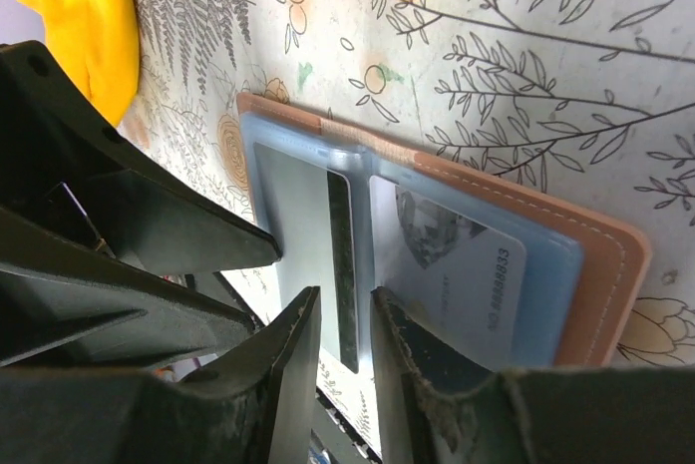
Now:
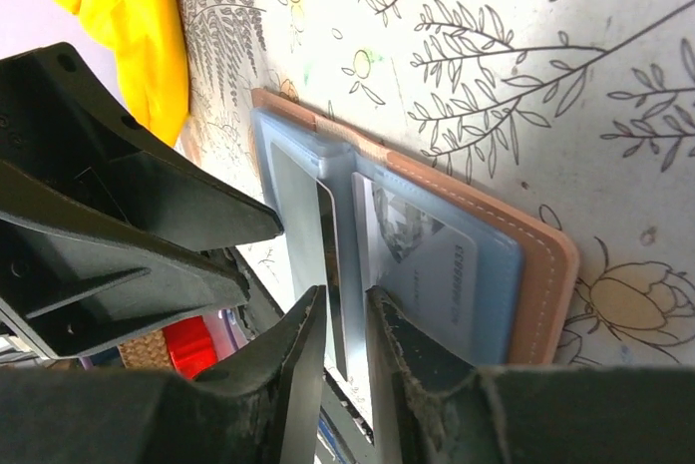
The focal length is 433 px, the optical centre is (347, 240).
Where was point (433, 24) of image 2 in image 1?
[466, 56]
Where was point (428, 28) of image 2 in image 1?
[459, 59]
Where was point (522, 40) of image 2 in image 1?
[565, 90]
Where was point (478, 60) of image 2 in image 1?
[513, 99]
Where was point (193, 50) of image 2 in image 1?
[148, 26]
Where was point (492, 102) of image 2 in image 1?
[523, 140]
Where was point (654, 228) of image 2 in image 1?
[676, 271]
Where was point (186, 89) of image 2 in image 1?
[136, 66]
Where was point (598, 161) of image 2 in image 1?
[629, 208]
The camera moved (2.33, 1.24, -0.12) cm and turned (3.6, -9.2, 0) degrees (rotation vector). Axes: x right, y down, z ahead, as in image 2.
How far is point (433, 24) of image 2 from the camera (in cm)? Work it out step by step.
Match in image 1: (466, 56)
Lens distortion: small
With the camera's turn undone = (466, 56) rotated by (-3.6, 9.2, 0) degrees = (541, 78)
Disparity in x = 541 − 433 = 108 px
Pixels from centre = 541 − 347 = 194 px
Depth = (focal length × move right − pixels from centre × move ahead) / disparity = (433 × 2.33 − 194 × (-0.12)) / 108 = (1008.89 − (-23.28)) / 108 = 1032.17 / 108 = 9.6 cm
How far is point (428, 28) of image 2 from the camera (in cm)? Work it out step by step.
Match in image 1: (459, 59)
Lens distortion: small
With the camera's turn undone = (459, 59) rotated by (-3.6, 9.2, 0) degrees = (533, 81)
Disparity in x = 533 − 428 = 105 px
Pixels from centre = 533 − 347 = 186 px
Depth = (focal length × move right − pixels from centre × move ahead) / disparity = (433 × 2.33 − 186 × (-0.12)) / 105 = (1008.89 − (-22.32)) / 105 = 1031.21 / 105 = 9.8 cm
